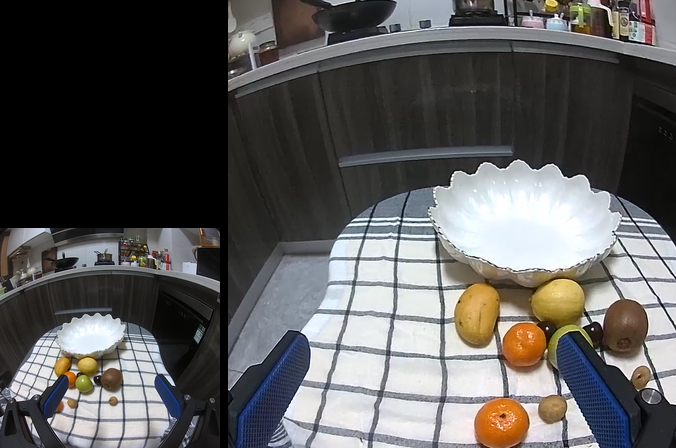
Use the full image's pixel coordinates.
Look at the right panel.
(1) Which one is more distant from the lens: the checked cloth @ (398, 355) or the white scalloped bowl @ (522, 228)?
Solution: the white scalloped bowl
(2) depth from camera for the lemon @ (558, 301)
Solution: approx. 11.7 inches
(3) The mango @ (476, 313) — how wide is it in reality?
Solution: approx. 1.9 inches
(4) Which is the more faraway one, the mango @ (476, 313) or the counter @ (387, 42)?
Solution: the counter
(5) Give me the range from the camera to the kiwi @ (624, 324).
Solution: approx. 10.2 inches
